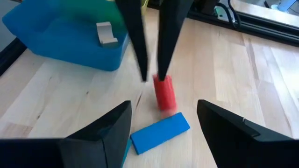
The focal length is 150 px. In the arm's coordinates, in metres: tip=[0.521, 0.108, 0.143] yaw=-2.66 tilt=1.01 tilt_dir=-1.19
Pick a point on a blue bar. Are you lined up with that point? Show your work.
Blue bar: pixel (160, 133)
Going straight down, the gripper lands at: (142, 152)
Offset right in the image ≈ 0.026 m
Offset up in the image ≈ 0.027 m
Image right, in the arm's axes = (cos(yaw), sin(yaw)) = (cos(-2.66), sin(-2.66)) = (-0.886, -0.463)
Image up, in the arm's axes = (-sin(yaw), cos(yaw)) = (0.463, -0.886)
Move = offset right · image right + offset up · image up = 0.026 · (-0.886, -0.463) + 0.027 · (0.463, -0.886) = (-0.011, -0.036) m
Goal = tip + move = (0.521, 0.108) + (-0.011, -0.036) = (0.510, 0.072) m
Length of the move = √((-0.011)² + (-0.036)²) = 0.038 m
Lined up (within 0.02 m)? 0.038 ≥ 0.02, so no
